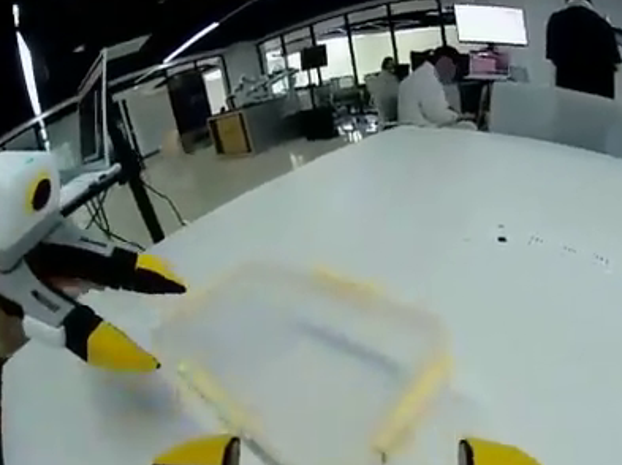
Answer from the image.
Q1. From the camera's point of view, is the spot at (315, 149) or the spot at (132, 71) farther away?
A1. Looks like the spot at (132, 71).

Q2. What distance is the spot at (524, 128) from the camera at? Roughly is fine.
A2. Somewhere near 0.7 metres.

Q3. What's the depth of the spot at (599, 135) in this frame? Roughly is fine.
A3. 0.6 metres.

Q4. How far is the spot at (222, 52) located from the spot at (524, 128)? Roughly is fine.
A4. Approximately 6.0 metres.

